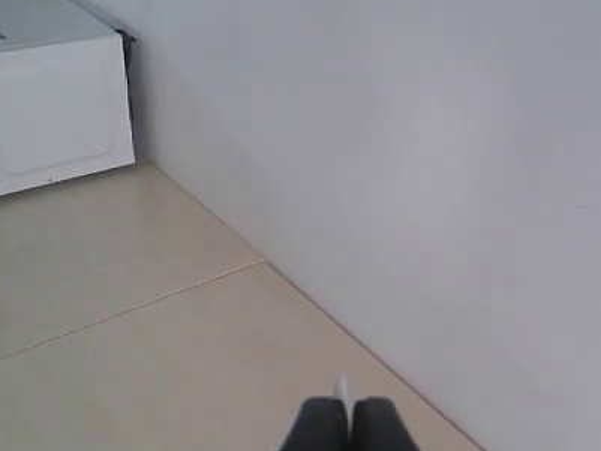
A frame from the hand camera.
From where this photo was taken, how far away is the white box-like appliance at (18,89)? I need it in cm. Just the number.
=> 125.3
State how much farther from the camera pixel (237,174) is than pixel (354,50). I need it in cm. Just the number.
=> 33.9
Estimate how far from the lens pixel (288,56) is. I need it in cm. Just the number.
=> 97.3
